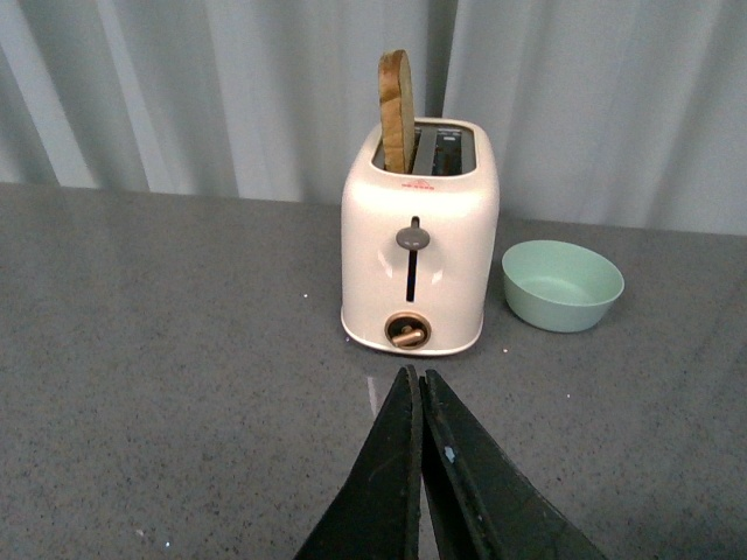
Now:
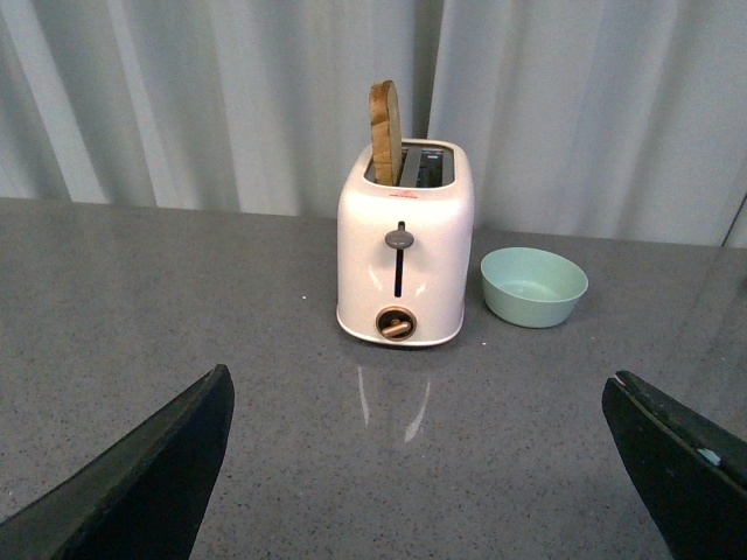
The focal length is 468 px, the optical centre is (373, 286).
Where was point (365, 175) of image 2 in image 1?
[374, 161]
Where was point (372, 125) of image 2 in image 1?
[382, 102]
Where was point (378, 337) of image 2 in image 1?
[388, 346]
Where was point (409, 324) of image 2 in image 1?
[422, 333]
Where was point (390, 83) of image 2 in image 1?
[402, 53]
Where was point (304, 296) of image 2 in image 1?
[305, 294]
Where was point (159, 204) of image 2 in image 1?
[152, 189]
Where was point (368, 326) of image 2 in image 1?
[376, 332]
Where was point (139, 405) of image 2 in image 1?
[118, 423]
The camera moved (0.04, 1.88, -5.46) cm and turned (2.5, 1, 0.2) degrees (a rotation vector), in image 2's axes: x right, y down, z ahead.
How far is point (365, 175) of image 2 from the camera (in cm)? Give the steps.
Match in image 1: (374, 161)
Lens distortion: small
Without the rotation = (374, 161) rotated by (-2.5, -1, -0.2) degrees = (365, 183)
Parallax in y = 183 - 175 = 8 px, too small to triangulate
Depth ≈ 45.9 cm
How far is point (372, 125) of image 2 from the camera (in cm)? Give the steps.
Match in image 1: (382, 102)
Lens distortion: small
Without the rotation = (382, 102) rotated by (-2.5, -1, -0.2) degrees = (373, 125)
Parallax in x = 373 - 372 = 1 px, too small to triangulate
Depth ≈ 43.9 cm
